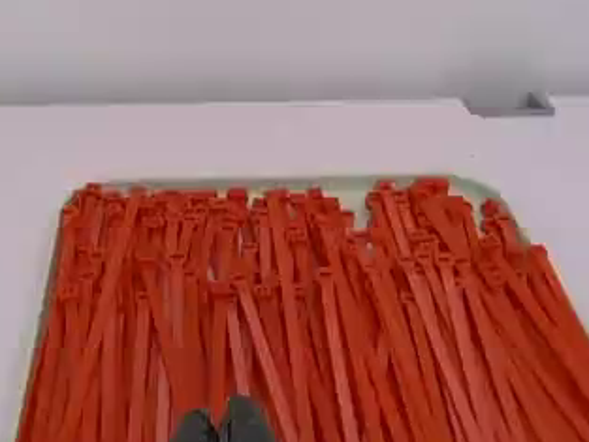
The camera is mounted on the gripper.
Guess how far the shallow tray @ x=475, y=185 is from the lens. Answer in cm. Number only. 46.8
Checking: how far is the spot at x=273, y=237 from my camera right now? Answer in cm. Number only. 40.5
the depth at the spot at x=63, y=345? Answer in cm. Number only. 33.5
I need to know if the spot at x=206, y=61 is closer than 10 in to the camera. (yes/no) No
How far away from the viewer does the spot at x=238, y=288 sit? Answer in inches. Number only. 14.4
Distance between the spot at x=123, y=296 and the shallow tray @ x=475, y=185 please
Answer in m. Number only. 0.231
